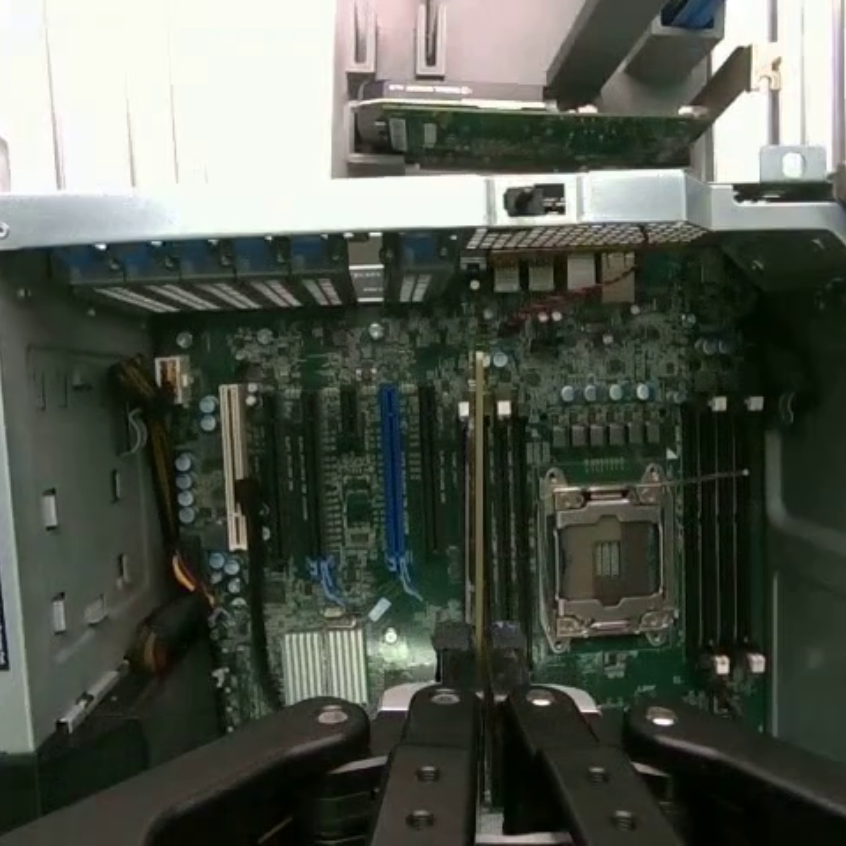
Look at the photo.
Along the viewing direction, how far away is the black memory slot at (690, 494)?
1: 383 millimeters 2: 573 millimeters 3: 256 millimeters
1
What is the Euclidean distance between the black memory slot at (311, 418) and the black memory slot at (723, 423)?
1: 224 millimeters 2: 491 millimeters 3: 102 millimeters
1
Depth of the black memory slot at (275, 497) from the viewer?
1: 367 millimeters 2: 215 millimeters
1
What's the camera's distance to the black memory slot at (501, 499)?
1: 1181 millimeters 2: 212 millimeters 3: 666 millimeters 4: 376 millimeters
4
